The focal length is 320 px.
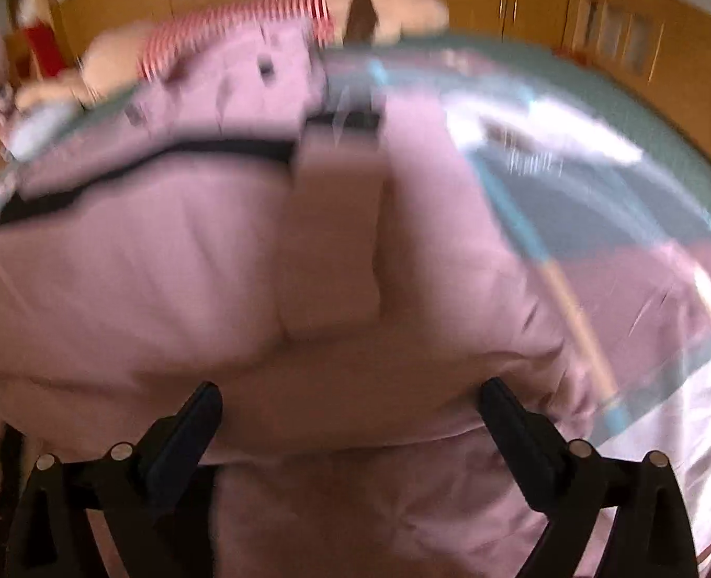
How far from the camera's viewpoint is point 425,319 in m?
0.13

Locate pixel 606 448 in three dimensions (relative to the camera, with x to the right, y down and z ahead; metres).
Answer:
(0.137, 0.086, 0.119)

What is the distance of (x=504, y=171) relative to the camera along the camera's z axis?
0.846 feet

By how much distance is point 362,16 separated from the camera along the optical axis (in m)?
0.55

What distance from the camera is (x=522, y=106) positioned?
0.36 m

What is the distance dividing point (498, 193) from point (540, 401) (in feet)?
0.60

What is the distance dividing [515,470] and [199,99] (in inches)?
14.87

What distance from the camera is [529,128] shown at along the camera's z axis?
317 mm

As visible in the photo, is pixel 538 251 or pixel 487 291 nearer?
pixel 487 291

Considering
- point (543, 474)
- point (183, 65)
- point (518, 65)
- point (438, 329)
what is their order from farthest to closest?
point (518, 65) > point (183, 65) > point (438, 329) > point (543, 474)

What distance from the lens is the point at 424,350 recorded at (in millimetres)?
119

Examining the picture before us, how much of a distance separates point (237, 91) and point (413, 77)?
27.2 centimetres

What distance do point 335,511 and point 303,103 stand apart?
320 mm

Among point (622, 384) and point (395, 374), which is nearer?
point (395, 374)

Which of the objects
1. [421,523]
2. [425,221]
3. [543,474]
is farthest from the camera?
[425,221]

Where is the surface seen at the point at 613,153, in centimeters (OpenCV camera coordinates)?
(35.1, -18.5, 30.5)

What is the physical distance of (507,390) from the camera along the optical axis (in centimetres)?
9.6

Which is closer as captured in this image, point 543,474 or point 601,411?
point 543,474

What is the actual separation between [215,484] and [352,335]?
3.25 inches

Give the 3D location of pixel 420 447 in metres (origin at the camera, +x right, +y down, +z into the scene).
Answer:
(0.024, 0.057, 0.105)

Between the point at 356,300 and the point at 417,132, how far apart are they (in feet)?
0.41

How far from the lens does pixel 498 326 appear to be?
12.5 centimetres

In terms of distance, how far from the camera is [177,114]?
0.875 feet
